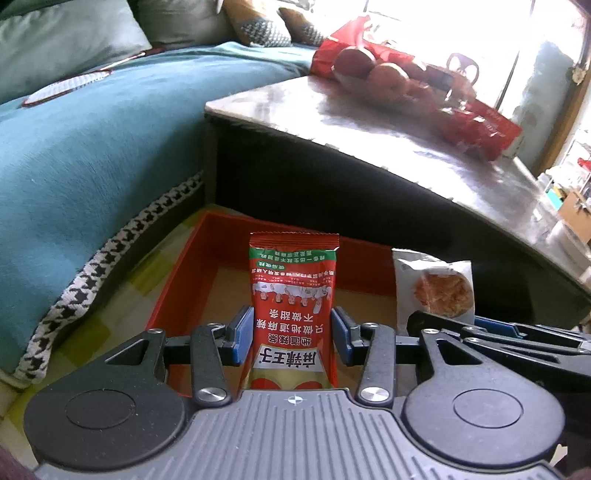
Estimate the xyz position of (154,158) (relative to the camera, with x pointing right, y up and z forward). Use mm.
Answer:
(-144, 92, 247)

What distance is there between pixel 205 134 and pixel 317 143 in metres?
0.145

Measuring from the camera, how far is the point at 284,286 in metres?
0.146

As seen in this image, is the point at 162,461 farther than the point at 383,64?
No

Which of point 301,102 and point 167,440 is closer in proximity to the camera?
point 167,440

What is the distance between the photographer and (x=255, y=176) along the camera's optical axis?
0.336 metres

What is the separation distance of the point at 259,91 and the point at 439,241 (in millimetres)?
328

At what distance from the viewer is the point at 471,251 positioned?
273 millimetres

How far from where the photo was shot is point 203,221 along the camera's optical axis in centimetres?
26.1

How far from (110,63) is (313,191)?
72.1 centimetres

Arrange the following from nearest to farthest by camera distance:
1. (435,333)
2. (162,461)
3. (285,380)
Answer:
(162,461) < (435,333) < (285,380)

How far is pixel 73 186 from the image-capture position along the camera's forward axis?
0.169m

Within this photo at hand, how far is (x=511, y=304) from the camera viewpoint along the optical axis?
0.940 ft

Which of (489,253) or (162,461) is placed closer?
(162,461)

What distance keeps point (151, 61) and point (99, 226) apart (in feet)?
1.845

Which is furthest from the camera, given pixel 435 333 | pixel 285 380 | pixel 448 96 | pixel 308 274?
pixel 448 96

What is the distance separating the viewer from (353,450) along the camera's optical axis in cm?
4.2

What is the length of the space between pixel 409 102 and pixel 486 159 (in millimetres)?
178

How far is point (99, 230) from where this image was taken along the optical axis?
19.8 centimetres

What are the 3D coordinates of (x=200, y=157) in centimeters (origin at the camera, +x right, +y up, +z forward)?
(-12.0, 11.5, 32.1)

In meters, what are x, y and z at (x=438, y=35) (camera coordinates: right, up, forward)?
(1.741, 2.598, 2.267)

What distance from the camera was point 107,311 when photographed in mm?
235

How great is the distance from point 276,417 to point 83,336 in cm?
26.5
